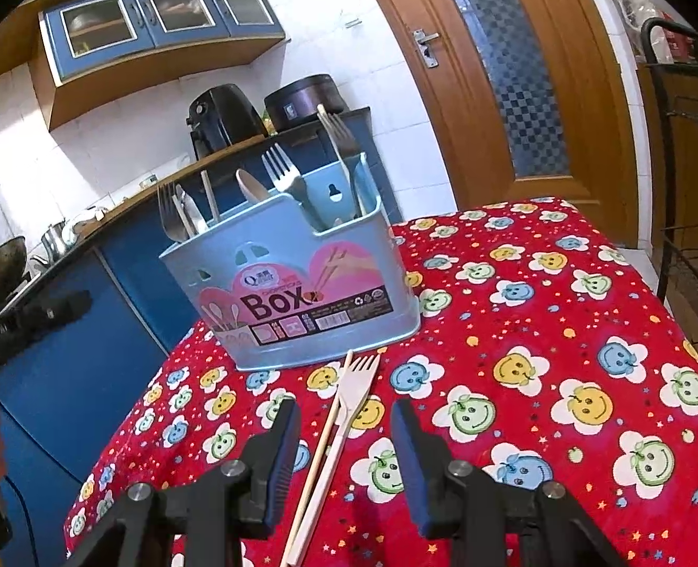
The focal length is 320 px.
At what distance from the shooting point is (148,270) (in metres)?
0.623

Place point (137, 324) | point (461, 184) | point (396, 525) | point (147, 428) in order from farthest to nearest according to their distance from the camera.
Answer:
point (461, 184)
point (137, 324)
point (147, 428)
point (396, 525)

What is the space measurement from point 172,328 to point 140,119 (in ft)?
3.202

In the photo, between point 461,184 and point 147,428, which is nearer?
point 147,428

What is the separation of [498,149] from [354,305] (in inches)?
49.52

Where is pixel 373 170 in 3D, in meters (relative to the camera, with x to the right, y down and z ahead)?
(0.113, -0.520, 1.412)

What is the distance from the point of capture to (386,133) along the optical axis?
4.575ft

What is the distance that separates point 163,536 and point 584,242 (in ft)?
1.245

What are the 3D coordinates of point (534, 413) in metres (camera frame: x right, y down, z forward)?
(0.108, 0.071, 0.152)

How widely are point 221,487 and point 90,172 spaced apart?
130.6 cm

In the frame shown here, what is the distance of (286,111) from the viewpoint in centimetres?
119.4

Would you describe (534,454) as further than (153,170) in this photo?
No

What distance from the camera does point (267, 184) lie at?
0.916m

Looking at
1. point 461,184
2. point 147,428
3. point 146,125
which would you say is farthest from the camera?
point 461,184

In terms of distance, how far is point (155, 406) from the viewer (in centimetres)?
31.3

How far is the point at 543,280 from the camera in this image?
249 mm

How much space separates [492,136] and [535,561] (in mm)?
1414

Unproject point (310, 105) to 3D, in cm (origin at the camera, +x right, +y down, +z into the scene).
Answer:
(-15.1, -74.0, 117.2)

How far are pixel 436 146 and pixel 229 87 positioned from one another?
90.0 centimetres

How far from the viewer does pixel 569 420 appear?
13.6 centimetres

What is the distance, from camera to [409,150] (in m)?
1.397

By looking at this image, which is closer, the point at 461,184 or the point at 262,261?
the point at 262,261

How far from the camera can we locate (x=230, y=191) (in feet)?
2.658
